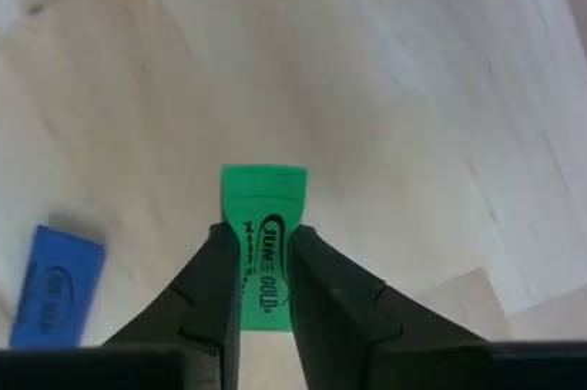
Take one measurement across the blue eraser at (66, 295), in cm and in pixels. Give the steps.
Physical size ≈ 2.1 cm
Endpoints: (23, 285), (91, 301)
Size in pixels = √((91 - 23)² + (301 - 285)²) = 70 px
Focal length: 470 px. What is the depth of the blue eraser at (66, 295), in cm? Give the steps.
Depth = focal length · physical size / size in pixels = 470 · 2.1 / 70 = 14.1 cm
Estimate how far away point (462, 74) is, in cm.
12.0
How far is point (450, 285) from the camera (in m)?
0.14
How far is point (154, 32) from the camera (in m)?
0.12
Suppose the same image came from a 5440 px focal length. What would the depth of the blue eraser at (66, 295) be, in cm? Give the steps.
Depth = focal length · physical size / size in pixels = 5440 · 2.1 / 70 = 163.2 cm
